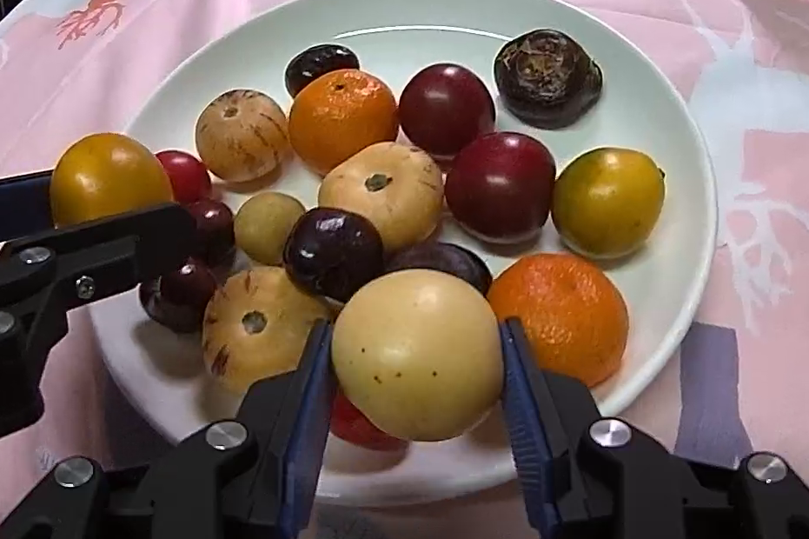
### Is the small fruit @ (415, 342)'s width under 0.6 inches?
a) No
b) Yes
a

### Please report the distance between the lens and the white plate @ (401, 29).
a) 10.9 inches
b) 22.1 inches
a

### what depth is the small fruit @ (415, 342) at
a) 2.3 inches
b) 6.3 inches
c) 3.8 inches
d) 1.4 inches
c

